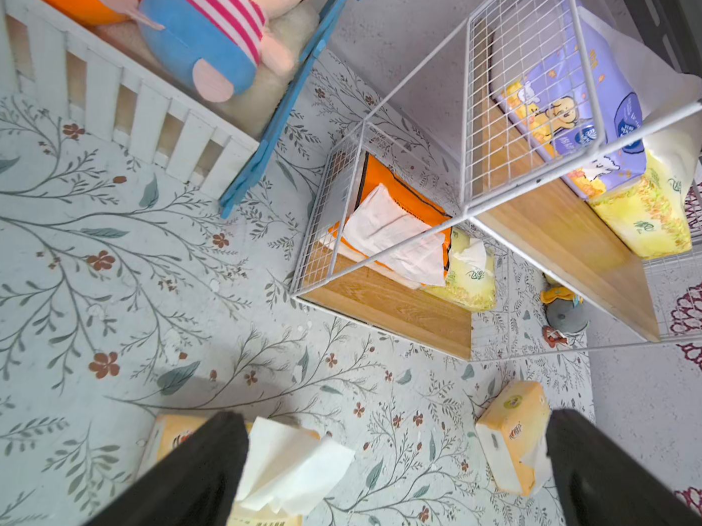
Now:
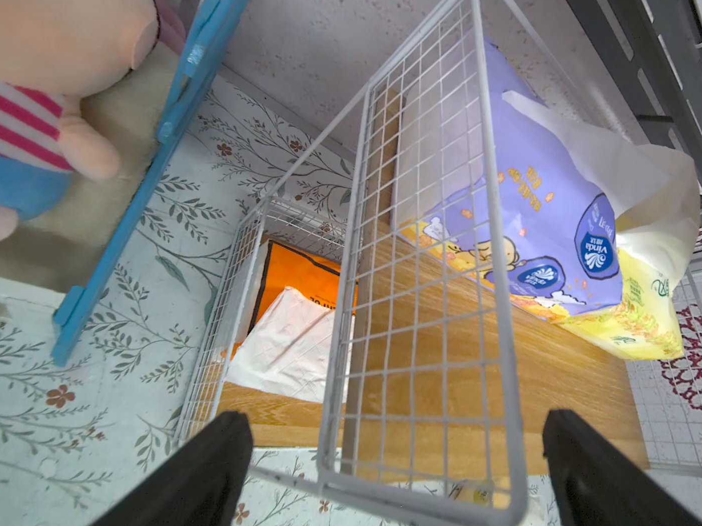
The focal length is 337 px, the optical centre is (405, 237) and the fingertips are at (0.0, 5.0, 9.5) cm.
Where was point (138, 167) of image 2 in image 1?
[284, 80]
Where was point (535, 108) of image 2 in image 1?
[594, 19]
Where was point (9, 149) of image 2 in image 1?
[239, 40]
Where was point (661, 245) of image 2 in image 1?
[676, 149]
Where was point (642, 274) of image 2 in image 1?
[660, 171]
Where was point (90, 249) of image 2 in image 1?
[252, 133]
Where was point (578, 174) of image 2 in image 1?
[619, 72]
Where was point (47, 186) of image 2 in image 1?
[249, 73]
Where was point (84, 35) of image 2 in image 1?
out of view
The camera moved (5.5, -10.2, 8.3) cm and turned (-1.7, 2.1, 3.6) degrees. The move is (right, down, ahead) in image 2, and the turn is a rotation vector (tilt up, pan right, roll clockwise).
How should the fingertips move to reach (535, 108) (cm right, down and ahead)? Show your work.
Match in image 1: (594, 19)
Lens distortion: small, but non-square pixels can throw off triangulation
Depth ≈ 16.0 cm
Right of the camera ≈ 6.2 cm
Down from the camera ≈ -5.8 cm
Offset = (right, down, depth) − fingertips = (6.2, -5.8, 16.0) − (0.0, 5.0, 9.5) = (6.2, -10.8, 6.5) cm
Would closing now pinch that exact spot? no
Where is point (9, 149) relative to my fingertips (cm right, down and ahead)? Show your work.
Match in image 1: (239, 40)
Lens distortion: small
Corrected for the turn = (239, 40) rotated by (1.7, -2.1, -3.6) degrees = (207, 34)
Disparity in x = 207 − 9 = 198 px
Pixels from centre = 207 − 405 = -198 px
Depth = (focal length × move right − pixels from centre × move ahead) / disparity = (337 × 5.5 − (-198) × 8.3) / 198 = (1853.5 − (-1643.4)) / 198 = 3496.9 / 198 = 17.7 cm
Right of the camera ≈ -20.9 cm
Down from the camera ≈ -4.4 cm
Offset = (right, down, depth) − fingertips = (-20.9, -4.4, 17.7) − (0.0, 5.0, 9.5) = (-20.9, -9.4, 8.2) cm
Would closing now pinch that exact spot? no
